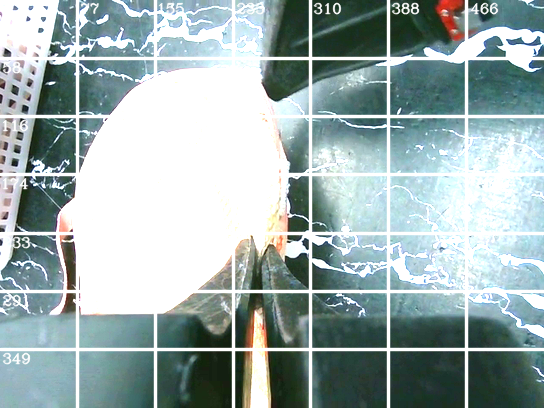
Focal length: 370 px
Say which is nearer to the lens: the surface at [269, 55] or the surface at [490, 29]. The surface at [269, 55]
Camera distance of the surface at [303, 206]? 237 mm
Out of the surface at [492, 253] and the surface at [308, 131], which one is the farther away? The surface at [308, 131]
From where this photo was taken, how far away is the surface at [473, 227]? 211 mm
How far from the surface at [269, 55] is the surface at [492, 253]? 163 mm
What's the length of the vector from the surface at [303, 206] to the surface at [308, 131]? 49 mm
